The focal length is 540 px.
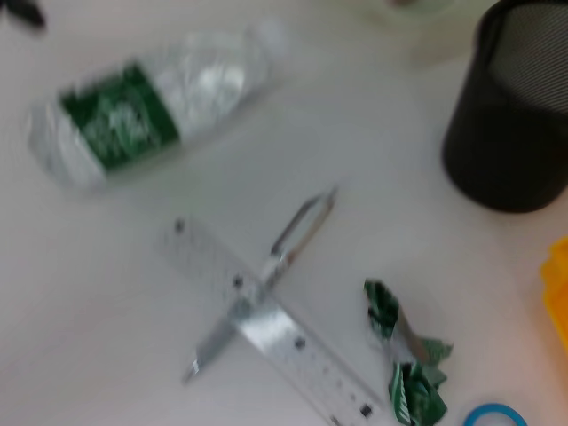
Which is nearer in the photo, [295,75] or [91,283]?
[91,283]

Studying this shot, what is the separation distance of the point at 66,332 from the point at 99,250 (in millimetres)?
52

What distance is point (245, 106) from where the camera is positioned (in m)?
0.385

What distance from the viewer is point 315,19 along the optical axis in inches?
16.63

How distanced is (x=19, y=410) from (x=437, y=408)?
223 millimetres

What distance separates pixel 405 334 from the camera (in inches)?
11.43

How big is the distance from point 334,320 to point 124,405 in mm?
123

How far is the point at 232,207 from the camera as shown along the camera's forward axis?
34.6 centimetres

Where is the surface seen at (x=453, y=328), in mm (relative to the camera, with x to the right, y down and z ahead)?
(92, 65, 304)

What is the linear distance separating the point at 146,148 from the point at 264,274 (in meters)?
0.109

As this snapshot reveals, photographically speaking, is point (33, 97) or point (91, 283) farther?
point (33, 97)

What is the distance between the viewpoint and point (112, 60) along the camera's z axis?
0.415m

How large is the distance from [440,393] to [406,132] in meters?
0.170

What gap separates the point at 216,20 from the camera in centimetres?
42.9

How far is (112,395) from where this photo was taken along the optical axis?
0.296m

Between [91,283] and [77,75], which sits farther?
[77,75]

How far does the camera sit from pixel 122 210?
349 millimetres

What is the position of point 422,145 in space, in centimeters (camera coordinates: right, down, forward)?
(8.9, -4.6, 36.1)

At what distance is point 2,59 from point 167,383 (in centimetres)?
29.5

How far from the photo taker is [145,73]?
333 mm

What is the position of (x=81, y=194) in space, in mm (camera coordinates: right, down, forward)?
(-137, -13, 356)
